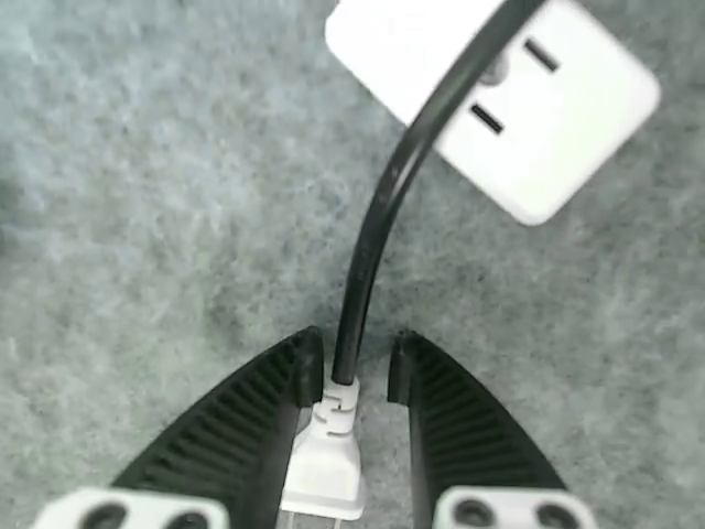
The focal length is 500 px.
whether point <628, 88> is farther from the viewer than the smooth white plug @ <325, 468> No
